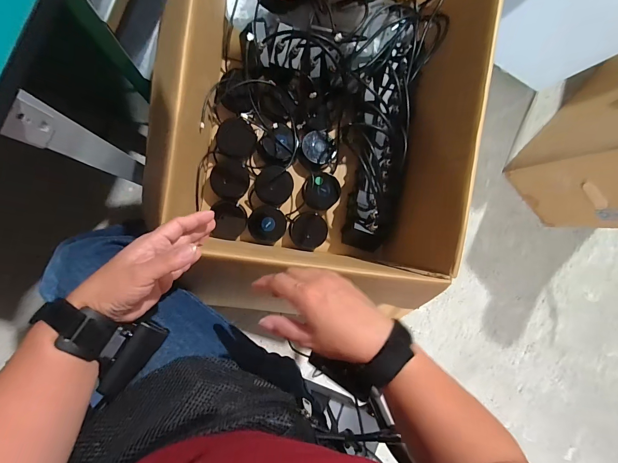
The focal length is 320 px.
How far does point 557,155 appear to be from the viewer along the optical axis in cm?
92.8

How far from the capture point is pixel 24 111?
0.918ft

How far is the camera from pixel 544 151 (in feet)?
3.232

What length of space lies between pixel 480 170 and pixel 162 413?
3.653ft

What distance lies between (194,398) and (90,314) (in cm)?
12.1

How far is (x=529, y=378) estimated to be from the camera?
1145 mm

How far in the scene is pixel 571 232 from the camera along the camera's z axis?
115.1cm

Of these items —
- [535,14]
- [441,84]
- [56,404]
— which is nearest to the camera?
[56,404]

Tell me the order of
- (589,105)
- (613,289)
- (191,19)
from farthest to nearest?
(613,289) → (589,105) → (191,19)

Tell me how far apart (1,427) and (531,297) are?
1356 millimetres

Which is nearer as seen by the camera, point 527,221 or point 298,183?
point 298,183

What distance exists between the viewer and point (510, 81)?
1086 millimetres

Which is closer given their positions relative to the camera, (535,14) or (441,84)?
(441,84)

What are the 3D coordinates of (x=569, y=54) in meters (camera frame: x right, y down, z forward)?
(0.729, -0.497, 0.907)

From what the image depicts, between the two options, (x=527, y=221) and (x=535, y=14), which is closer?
(x=535, y=14)

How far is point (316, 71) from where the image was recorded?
23.07 inches

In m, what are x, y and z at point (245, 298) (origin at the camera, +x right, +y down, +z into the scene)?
(-0.104, 0.109, 0.530)

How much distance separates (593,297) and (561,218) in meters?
0.392

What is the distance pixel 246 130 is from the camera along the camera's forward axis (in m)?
0.602

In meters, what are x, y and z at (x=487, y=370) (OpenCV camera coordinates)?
(0.617, 0.482, 1.122)

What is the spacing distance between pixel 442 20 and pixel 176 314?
63.8cm

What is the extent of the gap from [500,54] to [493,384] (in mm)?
1091

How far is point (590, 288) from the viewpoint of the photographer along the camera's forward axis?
1166 mm
